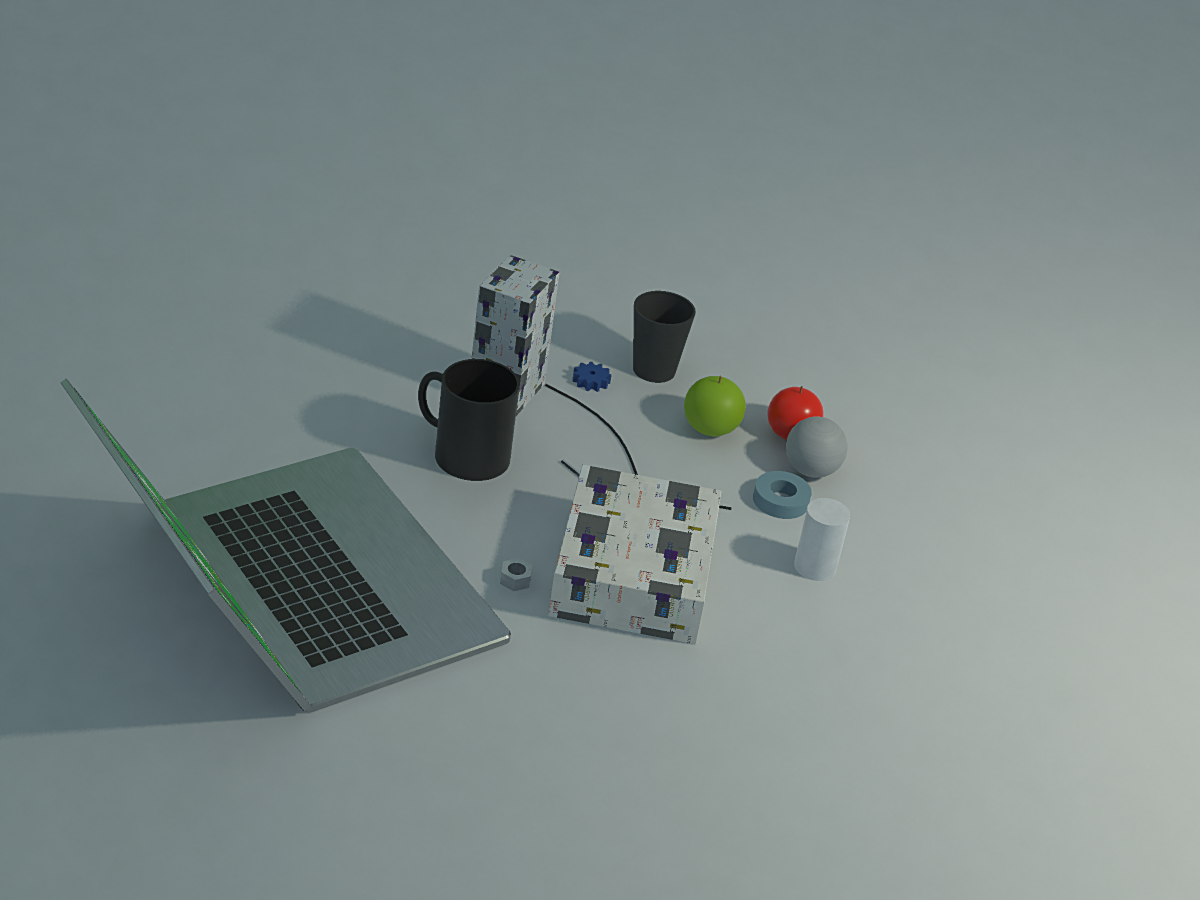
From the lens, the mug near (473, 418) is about 2.24 m away.
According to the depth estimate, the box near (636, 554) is 2.13 m from the camera.
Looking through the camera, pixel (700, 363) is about 2.55 m away.
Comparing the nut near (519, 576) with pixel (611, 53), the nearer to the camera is the nut near (519, 576).
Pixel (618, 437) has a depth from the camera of 2.39 m.
